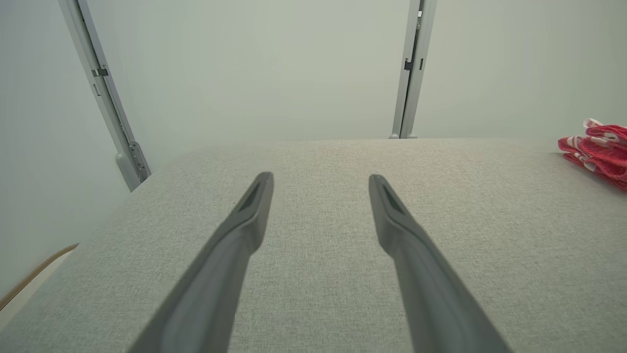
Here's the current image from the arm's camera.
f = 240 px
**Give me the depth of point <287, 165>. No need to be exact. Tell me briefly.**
Looks like 419 mm.

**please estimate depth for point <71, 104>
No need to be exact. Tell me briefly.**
About 601 mm from the camera.

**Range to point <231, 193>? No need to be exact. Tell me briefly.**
352 mm from the camera.

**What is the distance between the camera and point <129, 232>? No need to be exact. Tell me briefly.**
300 mm, roughly.

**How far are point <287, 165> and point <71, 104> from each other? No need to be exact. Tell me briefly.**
Close to 645 mm.

